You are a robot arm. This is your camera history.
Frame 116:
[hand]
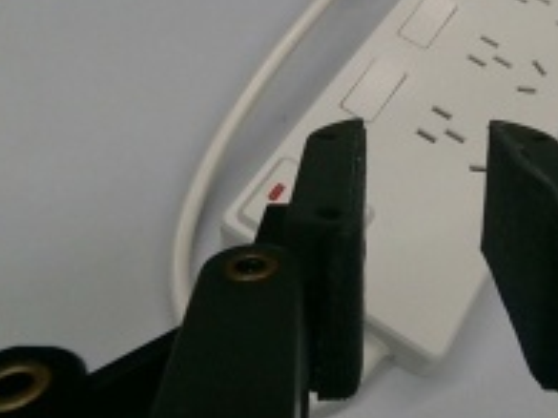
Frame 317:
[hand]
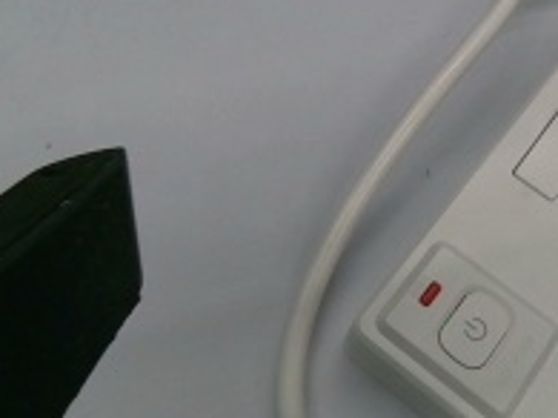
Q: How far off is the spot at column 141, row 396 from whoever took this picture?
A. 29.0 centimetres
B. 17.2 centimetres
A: B
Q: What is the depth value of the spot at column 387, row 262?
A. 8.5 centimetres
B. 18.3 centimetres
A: B
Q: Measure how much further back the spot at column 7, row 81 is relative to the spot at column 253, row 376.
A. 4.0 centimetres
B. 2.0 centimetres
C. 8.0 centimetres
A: A
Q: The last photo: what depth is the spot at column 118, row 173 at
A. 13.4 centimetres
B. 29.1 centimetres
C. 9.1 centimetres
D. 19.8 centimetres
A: C
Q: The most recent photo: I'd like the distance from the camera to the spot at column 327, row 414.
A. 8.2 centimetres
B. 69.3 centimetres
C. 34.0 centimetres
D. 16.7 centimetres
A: D
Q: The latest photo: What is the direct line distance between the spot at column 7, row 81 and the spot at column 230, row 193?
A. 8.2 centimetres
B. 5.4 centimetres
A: A
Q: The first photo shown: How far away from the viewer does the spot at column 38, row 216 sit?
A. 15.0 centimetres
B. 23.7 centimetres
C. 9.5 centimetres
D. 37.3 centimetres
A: B
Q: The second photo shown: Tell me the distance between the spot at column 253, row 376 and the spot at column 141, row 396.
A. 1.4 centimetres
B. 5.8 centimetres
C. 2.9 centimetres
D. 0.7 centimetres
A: C
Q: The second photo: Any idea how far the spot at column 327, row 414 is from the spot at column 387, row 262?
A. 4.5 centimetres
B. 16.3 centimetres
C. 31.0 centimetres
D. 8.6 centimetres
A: A
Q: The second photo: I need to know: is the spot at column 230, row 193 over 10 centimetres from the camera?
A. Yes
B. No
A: A
